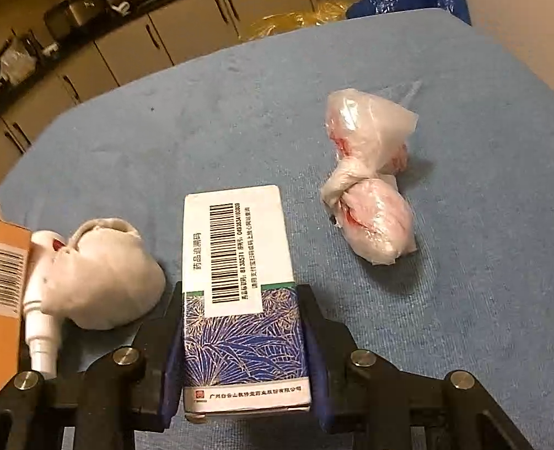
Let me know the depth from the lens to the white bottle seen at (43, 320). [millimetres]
150
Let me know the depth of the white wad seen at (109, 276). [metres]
0.153
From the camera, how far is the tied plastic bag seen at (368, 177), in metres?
0.156
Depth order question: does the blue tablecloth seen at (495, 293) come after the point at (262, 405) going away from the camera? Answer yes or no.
Yes.
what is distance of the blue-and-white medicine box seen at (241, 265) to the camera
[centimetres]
10.3
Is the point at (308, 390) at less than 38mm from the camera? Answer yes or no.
No.
